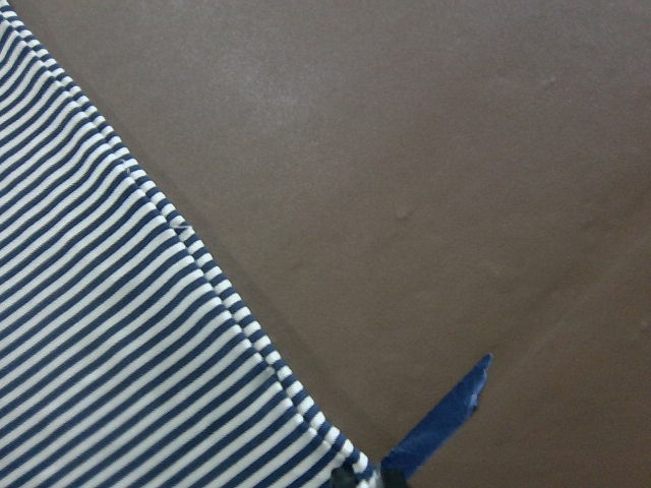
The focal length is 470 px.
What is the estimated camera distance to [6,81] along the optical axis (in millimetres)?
201

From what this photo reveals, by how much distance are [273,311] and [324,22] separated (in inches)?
4.68

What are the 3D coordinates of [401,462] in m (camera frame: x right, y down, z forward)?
(0.025, 0.073, 0.157)

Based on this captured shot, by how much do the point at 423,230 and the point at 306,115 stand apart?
65mm

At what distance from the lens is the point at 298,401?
0.161 meters

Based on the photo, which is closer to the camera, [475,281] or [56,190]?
[475,281]

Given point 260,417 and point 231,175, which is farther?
point 231,175

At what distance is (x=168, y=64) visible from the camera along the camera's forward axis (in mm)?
198

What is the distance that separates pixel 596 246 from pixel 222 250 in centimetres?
13.4

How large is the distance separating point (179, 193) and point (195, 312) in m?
0.049

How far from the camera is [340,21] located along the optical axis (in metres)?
0.192

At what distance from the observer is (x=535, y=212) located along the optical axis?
0.550 ft

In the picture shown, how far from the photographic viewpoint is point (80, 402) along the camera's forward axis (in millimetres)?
170

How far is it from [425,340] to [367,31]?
4.86 inches

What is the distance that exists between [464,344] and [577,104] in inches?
3.86

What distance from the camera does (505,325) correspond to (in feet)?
0.530

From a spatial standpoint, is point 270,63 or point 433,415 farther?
point 270,63

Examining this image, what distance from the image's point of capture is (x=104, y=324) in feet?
0.573

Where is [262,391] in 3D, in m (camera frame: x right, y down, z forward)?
(-0.022, 0.052, 0.163)

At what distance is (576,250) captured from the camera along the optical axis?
0.536 feet

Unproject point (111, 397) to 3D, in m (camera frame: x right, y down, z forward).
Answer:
(-0.077, 0.056, 0.169)
